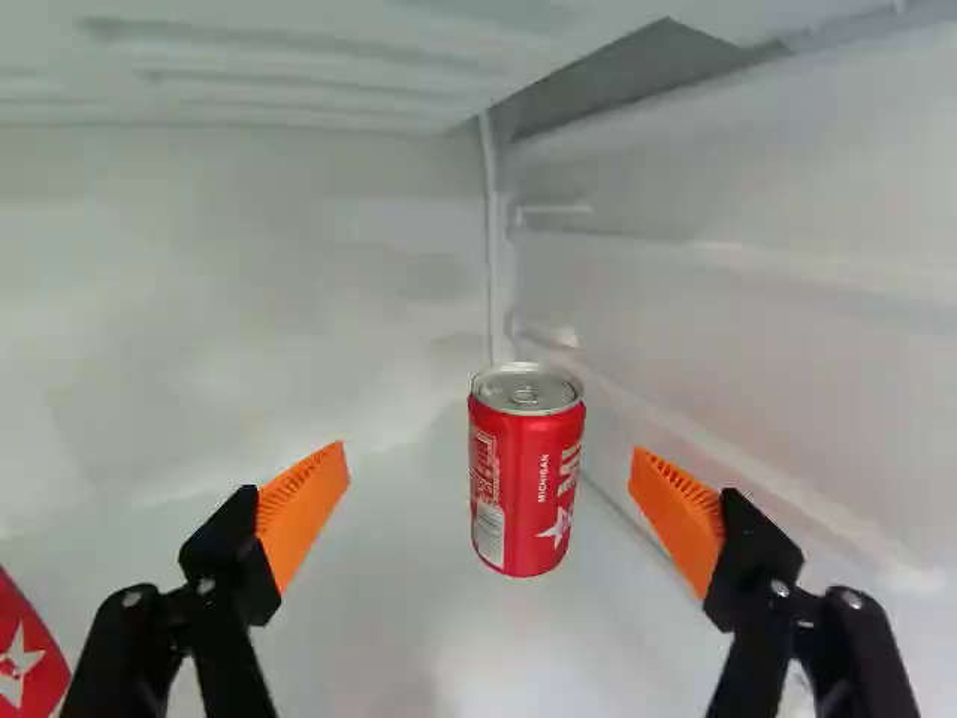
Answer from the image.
Judging from the image, the red can is about 11.2 cm long.
The physical width of the red can comes out to 5.2 cm.
The distance from the camera to the fridge is 23.7 cm.
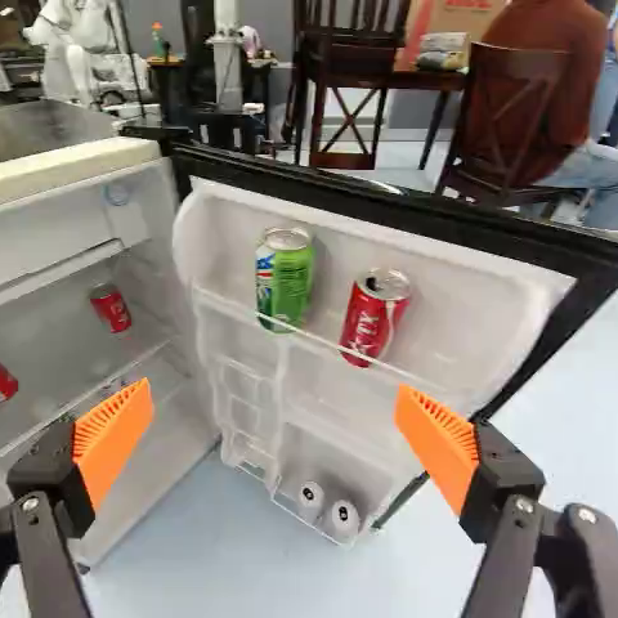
Judging from the image, the green can at column 283, row 250 is about 10.3 cm long.
The physical width of the red-and-white lettered can at column 381, row 292 comes out to 5.0 cm.
The distance from the camera to the green can at column 283, row 250 is 31.0 cm.
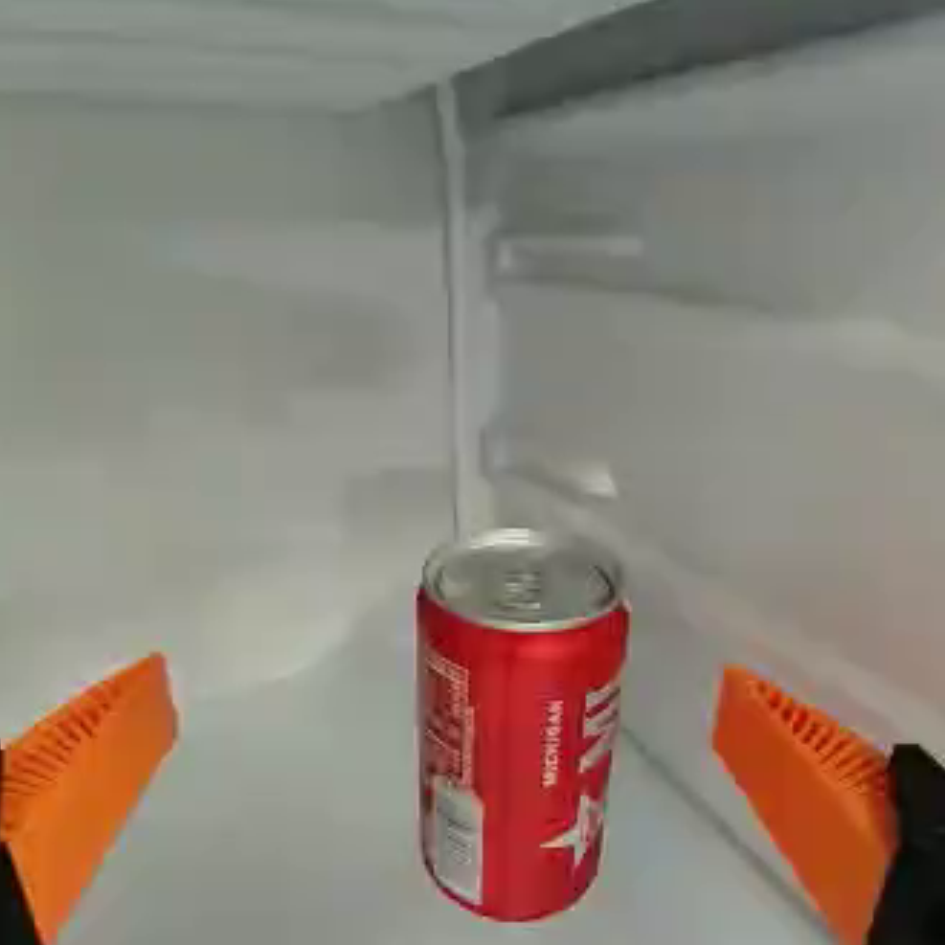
The distance from the camera to the fridge is 24.7 cm.
